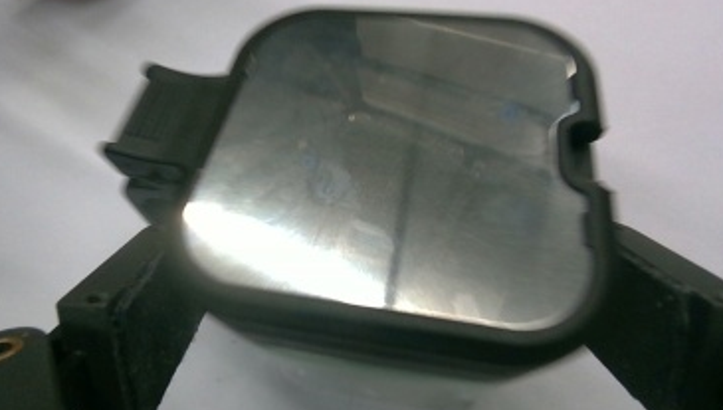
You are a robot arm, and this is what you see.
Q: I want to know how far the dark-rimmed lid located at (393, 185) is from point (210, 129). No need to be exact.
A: Roughly 3 cm
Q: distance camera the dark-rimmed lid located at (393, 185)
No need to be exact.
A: Roughly 7 cm
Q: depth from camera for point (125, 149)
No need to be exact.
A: Roughly 8 cm
